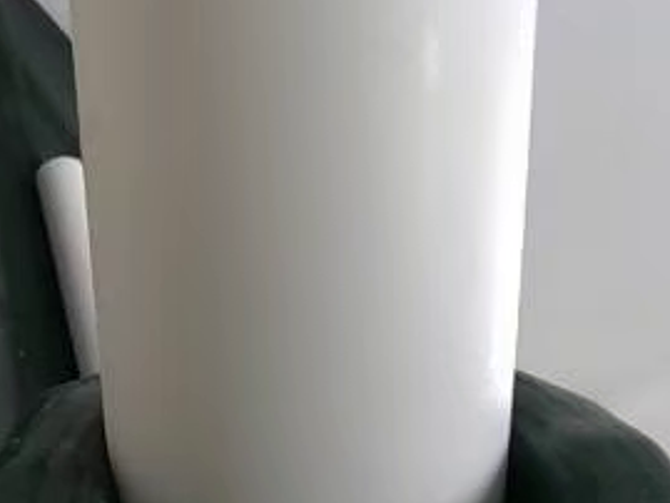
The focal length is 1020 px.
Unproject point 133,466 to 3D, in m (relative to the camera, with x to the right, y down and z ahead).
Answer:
(-0.015, 0.016, 0.073)

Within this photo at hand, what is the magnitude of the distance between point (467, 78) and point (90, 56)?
1.02 inches

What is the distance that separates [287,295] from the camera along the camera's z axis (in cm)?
6.6

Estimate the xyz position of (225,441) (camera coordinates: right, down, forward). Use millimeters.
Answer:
(-7, 13, 68)

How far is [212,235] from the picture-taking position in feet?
0.218

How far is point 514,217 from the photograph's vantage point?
0.075m

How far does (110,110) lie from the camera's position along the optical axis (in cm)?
7.0

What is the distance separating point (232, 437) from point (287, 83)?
24 millimetres

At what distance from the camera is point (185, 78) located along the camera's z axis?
0.216ft

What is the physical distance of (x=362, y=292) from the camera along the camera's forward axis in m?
0.067

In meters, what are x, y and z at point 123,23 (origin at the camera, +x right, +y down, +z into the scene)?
(-0.014, -0.015, 0.068)

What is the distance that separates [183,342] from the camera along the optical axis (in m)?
0.068

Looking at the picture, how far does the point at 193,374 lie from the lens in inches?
2.69

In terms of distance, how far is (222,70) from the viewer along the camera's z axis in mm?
65
